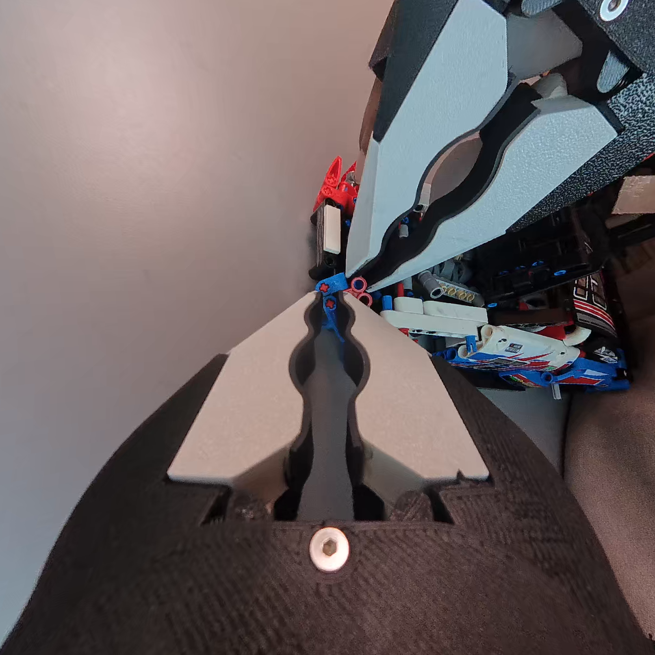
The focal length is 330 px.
depth reading for point x=553, y=363 ... 21.1 cm
camera-to-point x=272, y=313 distance ... 15.9 cm
lens-to-point x=653, y=145 distance ... 10.0 cm
point x=4, y=418 camera depth ... 10.2 cm
